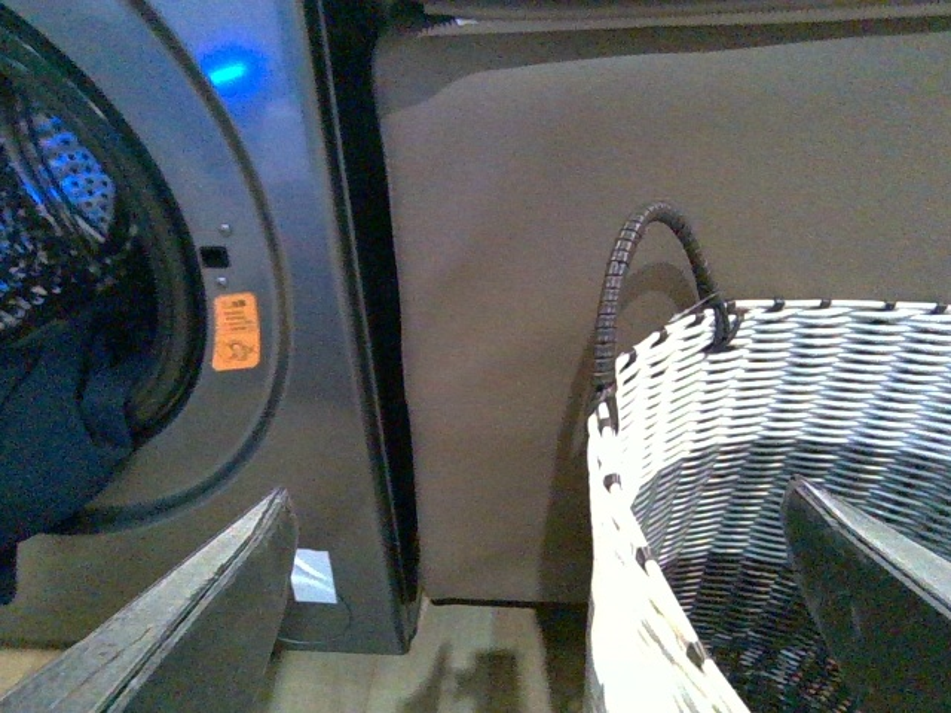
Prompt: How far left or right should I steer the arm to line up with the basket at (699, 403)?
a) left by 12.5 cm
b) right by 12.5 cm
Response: b)

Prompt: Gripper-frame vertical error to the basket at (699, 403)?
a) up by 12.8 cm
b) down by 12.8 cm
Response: b)

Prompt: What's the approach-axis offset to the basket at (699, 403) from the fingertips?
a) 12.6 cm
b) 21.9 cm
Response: b)

